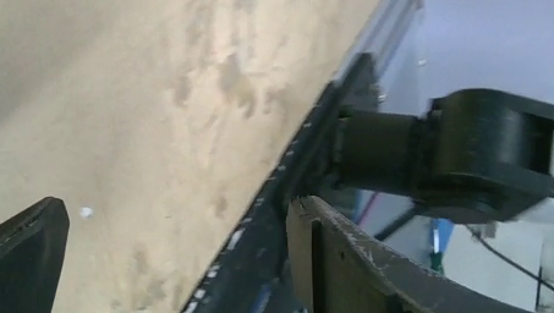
Between point (285, 279) and point (416, 300), the one closer to the camera is point (416, 300).
Looking at point (251, 290) and point (61, 103), the camera sits closer to point (61, 103).
From the camera's viewpoint, the farther of point (387, 214) and point (140, 36) is point (387, 214).
